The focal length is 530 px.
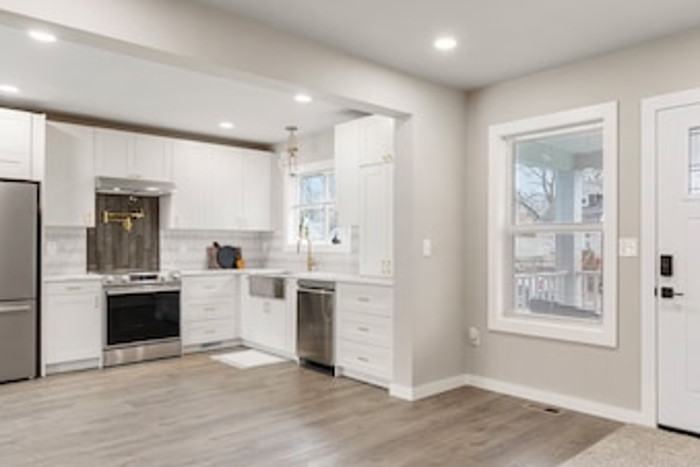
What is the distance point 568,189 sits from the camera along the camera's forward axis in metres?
4.07

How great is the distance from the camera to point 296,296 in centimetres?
561

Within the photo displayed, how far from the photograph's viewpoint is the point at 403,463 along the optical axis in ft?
9.57

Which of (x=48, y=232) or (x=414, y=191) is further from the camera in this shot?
(x=48, y=232)

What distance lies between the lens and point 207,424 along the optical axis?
370 cm

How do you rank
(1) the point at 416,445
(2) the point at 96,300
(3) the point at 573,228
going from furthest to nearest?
(2) the point at 96,300 > (3) the point at 573,228 > (1) the point at 416,445

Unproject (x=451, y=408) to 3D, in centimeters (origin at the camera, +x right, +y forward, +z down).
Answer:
(78, 391, 132)

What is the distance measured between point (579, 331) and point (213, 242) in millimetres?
4813

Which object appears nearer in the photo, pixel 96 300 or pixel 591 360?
pixel 591 360

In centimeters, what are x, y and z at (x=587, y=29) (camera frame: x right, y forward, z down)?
(151, 329, -127)

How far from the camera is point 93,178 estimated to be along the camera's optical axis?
5738mm

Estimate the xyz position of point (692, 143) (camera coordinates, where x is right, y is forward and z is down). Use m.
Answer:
(2.18, 3.23, -0.56)

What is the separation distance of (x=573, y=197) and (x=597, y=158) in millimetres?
346

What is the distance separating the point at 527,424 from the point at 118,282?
4.24 meters

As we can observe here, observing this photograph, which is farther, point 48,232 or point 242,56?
point 48,232

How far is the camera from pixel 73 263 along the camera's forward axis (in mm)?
5896

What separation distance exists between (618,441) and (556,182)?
6.55 feet

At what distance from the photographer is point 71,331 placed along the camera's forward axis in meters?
5.37

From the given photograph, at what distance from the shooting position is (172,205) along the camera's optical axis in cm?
638

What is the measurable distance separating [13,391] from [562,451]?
4415mm

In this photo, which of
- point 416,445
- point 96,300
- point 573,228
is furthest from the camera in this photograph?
point 96,300

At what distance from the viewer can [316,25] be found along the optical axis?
334 cm

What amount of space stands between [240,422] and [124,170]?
339cm
